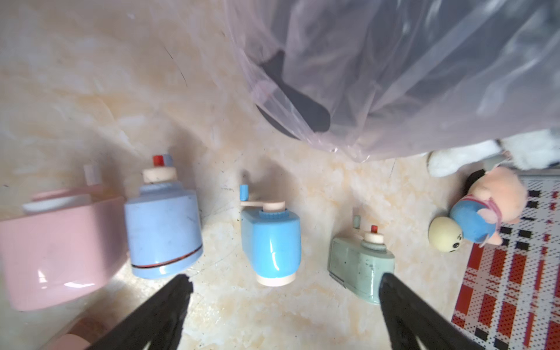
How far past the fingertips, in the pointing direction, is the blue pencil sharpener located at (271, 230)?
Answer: 9.3 centimetres.
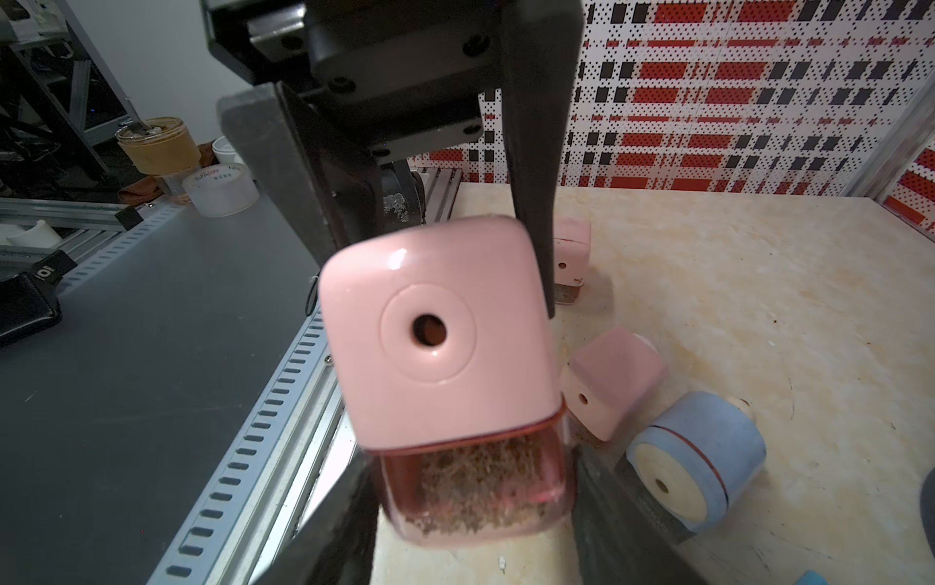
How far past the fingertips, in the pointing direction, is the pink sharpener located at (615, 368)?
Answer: 13.6 centimetres.
